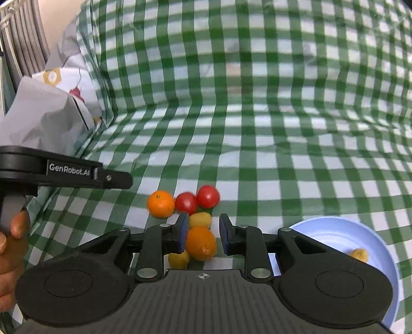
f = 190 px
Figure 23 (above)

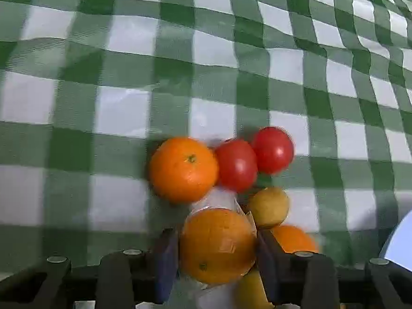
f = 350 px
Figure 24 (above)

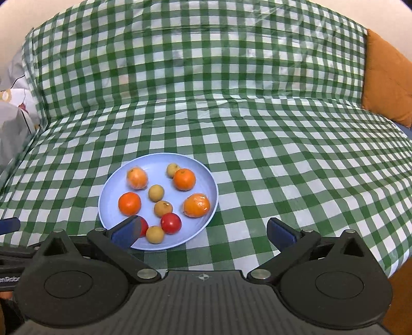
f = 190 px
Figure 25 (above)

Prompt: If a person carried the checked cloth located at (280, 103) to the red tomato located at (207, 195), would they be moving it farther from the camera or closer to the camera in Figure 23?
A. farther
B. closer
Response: B

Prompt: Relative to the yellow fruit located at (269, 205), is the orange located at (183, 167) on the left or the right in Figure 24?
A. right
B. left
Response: B

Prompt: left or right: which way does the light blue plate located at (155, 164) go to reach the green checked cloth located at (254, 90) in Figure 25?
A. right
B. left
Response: A

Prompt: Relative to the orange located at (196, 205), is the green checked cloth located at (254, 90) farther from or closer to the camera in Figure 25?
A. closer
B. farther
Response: B

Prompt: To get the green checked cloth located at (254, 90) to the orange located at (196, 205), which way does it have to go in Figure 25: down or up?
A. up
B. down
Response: B

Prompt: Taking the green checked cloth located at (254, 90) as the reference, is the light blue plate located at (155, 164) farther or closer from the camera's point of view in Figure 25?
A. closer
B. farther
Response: A

